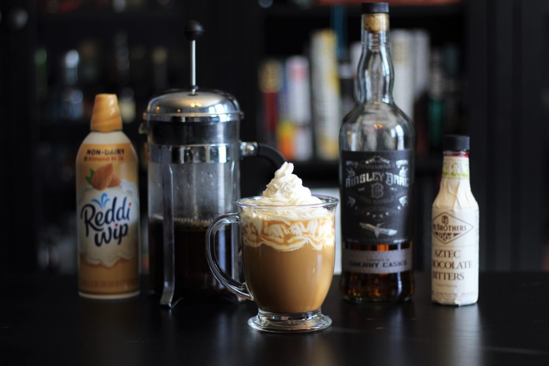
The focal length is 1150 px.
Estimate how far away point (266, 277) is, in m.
1.00
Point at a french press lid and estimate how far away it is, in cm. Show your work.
Position in the image: (193, 97)
Edge pixels: (193, 121), (195, 21)
Size in pixels = sqrt((195 - 193)**2 + (121 - 21)**2) = 100 px
Real size ~ 9.6 cm
Distance = focal length * real size / size in pixels = 1150 * 9.6 / 100 = 110.4 cm
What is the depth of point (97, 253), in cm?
112.3
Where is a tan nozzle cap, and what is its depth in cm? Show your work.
Position in the image: (106, 113)
Edge pixels: (106, 94), (106, 132)
Size in pixels = 132 - 94 = 38 px
Real size ~ 3.7 cm
Distance = focal length * real size / size in pixels = 1150 * 3.7 / 38 = 112.0 cm
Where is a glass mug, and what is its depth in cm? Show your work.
Position in the image: (282, 261)
Edge pixels: (273, 206), (294, 330)
Size in pixels = sqrt((294 - 273)**2 + (330 - 206)**2) = 126 px
Real size ~ 11.1 cm
Distance = focal length * real size / size in pixels = 1150 * 11.1 / 126 = 101.3 cm
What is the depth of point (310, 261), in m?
1.00
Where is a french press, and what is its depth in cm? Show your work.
Position in the image: (192, 183)
Edge pixels: (186, 295), (201, 27)
Size in pixels = sqrt((201 - 186)**2 + (295 - 27)**2) = 268 px
Real size ~ 25.8 cm
Distance = focal length * real size / size in pixels = 1150 * 25.8 / 268 = 110.7 cm
